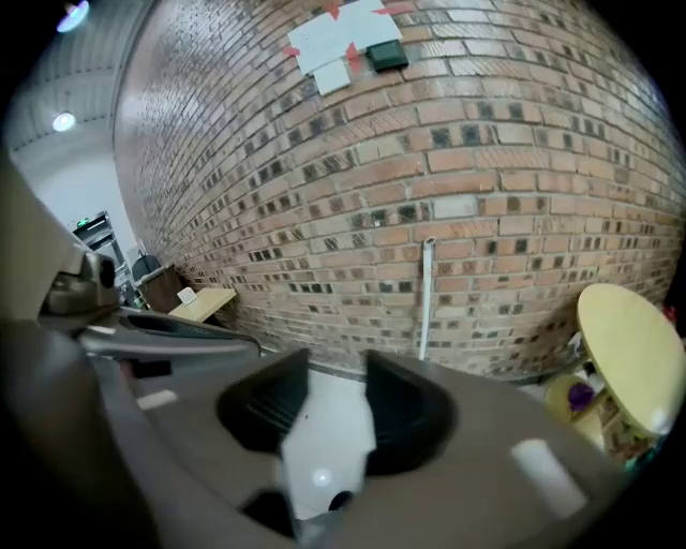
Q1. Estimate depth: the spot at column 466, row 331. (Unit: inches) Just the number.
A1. 20.4

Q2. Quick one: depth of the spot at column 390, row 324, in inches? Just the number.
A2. 24.8

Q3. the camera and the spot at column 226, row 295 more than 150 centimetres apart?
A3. No

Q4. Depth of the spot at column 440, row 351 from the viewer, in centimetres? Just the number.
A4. 60.9

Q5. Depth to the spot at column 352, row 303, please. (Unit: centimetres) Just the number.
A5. 64.9

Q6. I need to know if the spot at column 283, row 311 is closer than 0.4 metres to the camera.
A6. No

